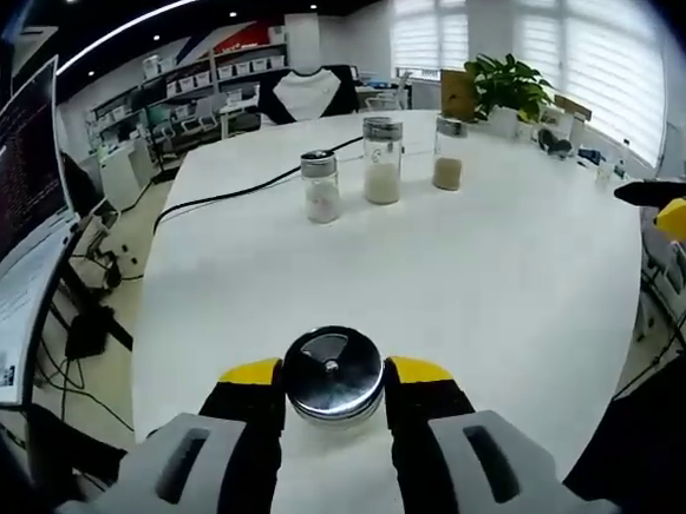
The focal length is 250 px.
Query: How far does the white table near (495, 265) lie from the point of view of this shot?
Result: 25 centimeters.
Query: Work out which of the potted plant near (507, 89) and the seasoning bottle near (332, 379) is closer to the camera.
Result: The seasoning bottle.
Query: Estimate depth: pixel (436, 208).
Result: 35 centimeters.
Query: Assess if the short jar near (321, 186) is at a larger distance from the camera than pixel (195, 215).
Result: No.
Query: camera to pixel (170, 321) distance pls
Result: 21 centimeters.
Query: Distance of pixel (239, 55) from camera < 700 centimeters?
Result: Yes.
